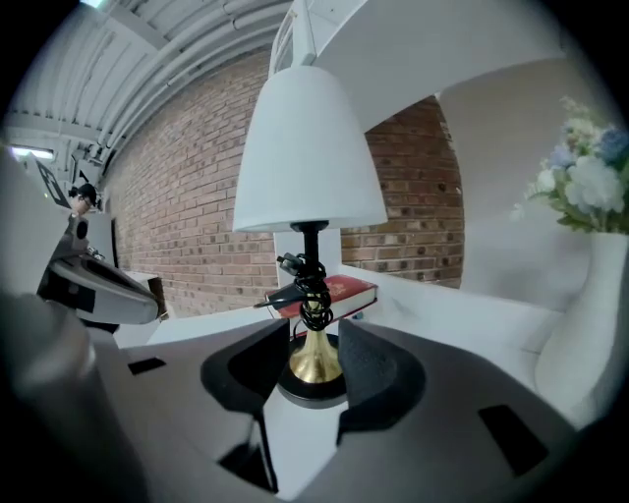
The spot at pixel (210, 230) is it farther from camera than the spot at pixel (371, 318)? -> Yes
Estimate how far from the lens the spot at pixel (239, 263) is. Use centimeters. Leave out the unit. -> 72.9
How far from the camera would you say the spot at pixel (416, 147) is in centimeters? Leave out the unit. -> 53.7
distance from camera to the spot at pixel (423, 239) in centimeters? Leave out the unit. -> 58.7
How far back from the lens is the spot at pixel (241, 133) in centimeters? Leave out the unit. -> 64.7
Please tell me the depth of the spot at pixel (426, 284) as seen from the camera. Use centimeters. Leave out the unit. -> 28.0
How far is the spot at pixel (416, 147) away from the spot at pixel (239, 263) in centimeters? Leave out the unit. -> 104.6
